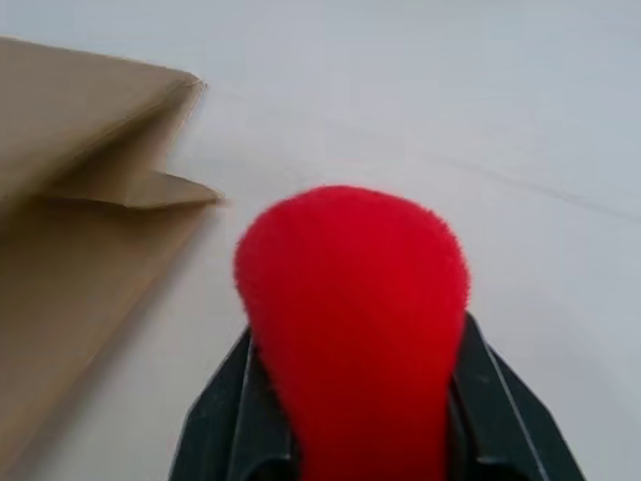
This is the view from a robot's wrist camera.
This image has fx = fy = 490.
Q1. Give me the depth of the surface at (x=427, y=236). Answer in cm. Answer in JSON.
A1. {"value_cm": 7}

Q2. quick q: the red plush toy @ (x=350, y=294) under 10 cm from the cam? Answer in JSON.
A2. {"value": true}

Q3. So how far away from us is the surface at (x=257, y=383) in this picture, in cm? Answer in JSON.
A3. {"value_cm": 6}

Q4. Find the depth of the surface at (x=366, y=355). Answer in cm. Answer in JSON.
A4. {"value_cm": 6}

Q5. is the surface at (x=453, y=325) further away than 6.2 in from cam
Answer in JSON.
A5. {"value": false}

